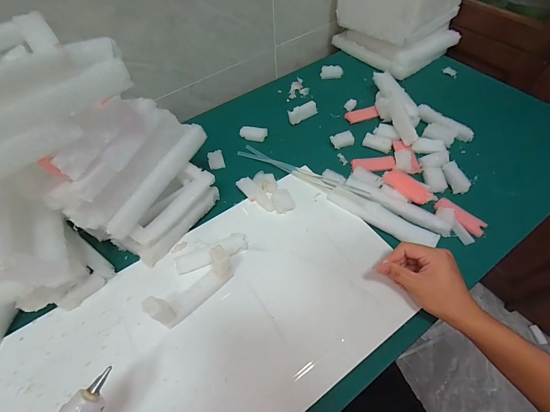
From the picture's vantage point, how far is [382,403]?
46.7 cm

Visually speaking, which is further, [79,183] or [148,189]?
[148,189]

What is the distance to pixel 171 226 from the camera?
0.441m

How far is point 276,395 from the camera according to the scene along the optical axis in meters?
0.343

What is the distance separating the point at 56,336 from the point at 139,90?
44.2 centimetres

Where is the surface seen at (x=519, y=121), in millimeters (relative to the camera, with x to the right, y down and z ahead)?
(523, -182, 611)

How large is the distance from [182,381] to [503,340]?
380 mm

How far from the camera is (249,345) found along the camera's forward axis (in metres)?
0.373

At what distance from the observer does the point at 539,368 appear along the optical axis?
31.1cm

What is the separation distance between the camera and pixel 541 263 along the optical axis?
0.898m

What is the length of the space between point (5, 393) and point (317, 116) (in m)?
0.655

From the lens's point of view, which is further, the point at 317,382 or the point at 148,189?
the point at 148,189

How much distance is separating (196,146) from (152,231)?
14.9 centimetres

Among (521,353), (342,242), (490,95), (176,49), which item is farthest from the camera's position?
(490,95)

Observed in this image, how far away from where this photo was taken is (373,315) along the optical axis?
390 millimetres

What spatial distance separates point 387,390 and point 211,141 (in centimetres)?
55.7

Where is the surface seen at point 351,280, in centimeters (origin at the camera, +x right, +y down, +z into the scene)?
(11.2, 10.9, 41.7)

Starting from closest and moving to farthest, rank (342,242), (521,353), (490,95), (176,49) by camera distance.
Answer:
(521,353)
(342,242)
(176,49)
(490,95)

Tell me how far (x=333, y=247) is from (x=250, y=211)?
0.151 metres

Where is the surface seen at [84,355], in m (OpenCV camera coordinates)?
(-0.249, 0.195, 0.372)

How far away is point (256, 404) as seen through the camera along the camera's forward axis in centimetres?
33.9

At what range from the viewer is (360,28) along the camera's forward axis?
682mm

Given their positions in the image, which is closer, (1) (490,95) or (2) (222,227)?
(2) (222,227)
